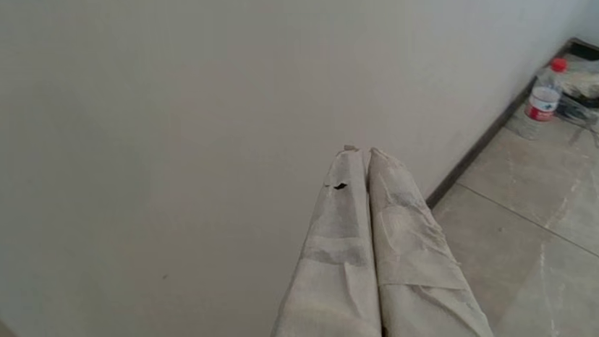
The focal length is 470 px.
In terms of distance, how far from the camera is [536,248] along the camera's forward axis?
0.96m

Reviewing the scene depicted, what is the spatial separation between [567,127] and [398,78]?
86.6 centimetres

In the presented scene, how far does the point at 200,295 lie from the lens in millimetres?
486

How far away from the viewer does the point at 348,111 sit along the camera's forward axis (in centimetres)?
54.8

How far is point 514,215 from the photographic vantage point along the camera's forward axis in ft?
3.38

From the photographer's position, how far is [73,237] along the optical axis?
0.33 meters

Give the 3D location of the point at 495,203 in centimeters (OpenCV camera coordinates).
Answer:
(45.0, 8.2, 105.4)

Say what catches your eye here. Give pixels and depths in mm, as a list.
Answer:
- white wall (110, 102): 299 mm

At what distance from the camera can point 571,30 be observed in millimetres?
1434

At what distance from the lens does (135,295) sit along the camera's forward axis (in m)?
0.41

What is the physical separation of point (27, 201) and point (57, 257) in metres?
0.05

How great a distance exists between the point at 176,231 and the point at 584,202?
100.0 cm

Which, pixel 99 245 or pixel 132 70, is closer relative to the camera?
pixel 132 70

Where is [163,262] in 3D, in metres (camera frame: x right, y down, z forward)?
(-0.118, 0.084, 0.414)

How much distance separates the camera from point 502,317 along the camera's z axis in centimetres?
85.2

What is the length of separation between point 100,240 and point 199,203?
0.09 metres

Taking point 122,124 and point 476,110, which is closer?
point 122,124

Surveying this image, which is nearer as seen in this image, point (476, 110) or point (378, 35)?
point (378, 35)
